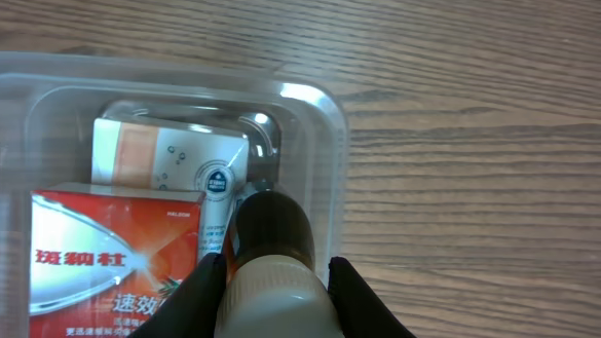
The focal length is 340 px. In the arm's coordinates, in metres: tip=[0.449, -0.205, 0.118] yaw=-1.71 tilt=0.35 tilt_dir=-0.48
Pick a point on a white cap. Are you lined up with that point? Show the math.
White cap: pixel (275, 305)
Going straight down, the gripper lands at: (270, 272)
Error right in the image: about -0.002 m
Error up in the image: about 0.005 m (as if seen from straight overhead; perspective puts the point's pixel below the landing spot)
Image right, in the arm's axes = (cos(yaw), sin(yaw)) = (cos(-1.71), sin(-1.71)) = (-0.139, -0.990)
Image up, in the arm's axes = (-sin(yaw), cos(yaw)) = (0.990, -0.139)
Move = error right * image right + error up * image up = -0.002 * (-0.139, -0.990) + 0.005 * (0.990, -0.139) = (0.005, 0.001) m
Goal = tip + move = (0.449, -0.205) + (0.005, 0.001) = (0.454, -0.204) m
Length of the move = sqrt(0.005^2 + 0.001^2) = 0.005 m
Lined up (within 0.02 m)? 0.005 < 0.02, so yes
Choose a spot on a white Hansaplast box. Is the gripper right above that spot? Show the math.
White Hansaplast box: pixel (154, 153)
Going straight down, the gripper lands at: (270, 272)
Error right in the image: about -0.049 m
Error up in the image: about 0.025 m
Image right, in the arm's axes = (cos(yaw), sin(yaw)) = (cos(-1.71), sin(-1.71)) = (-0.139, -0.990)
Image up, in the arm's axes = (-sin(yaw), cos(yaw)) = (0.990, -0.139)
Move = error right * image right + error up * image up = -0.049 * (-0.139, -0.990) + 0.025 * (0.990, -0.139) = (0.032, 0.045) m
Goal = tip + move = (0.449, -0.205) + (0.032, 0.045) = (0.481, -0.160) m
Length of the move = sqrt(0.032^2 + 0.045^2) = 0.055 m
Lined up (within 0.02 m)? 0.055 >= 0.02, so no
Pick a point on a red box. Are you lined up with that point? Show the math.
Red box: pixel (113, 247)
Going straight down, the gripper lands at: (270, 272)
Error right in the image: about -0.062 m
Error up in the image: about -0.013 m (as if seen from straight overhead; perspective puts the point's pixel above the landing spot)
Image right, in the arm's axes = (cos(yaw), sin(yaw)) = (cos(-1.71), sin(-1.71)) = (-0.139, -0.990)
Image up, in the arm's axes = (-sin(yaw), cos(yaw)) = (0.990, -0.139)
Move = error right * image right + error up * image up = -0.062 * (-0.139, -0.990) + (-0.013) * (0.990, -0.139) = (-0.004, 0.063) m
Goal = tip + move = (0.449, -0.205) + (-0.004, 0.063) = (0.445, -0.142) m
Length of the move = sqrt((-0.004)^2 + 0.063^2) = 0.063 m
Lined up (within 0.02 m)? 0.063 >= 0.02, so no
